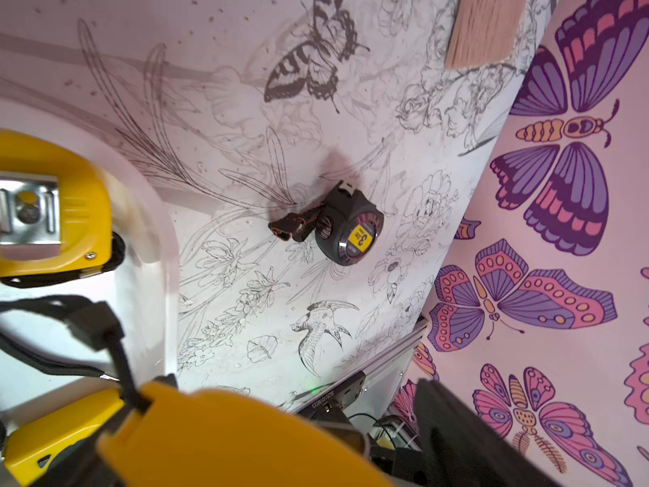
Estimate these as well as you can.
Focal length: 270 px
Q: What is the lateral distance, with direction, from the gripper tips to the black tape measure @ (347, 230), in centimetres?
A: 3.8 cm right.
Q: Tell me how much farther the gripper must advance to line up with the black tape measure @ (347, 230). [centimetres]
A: 13.2 cm.
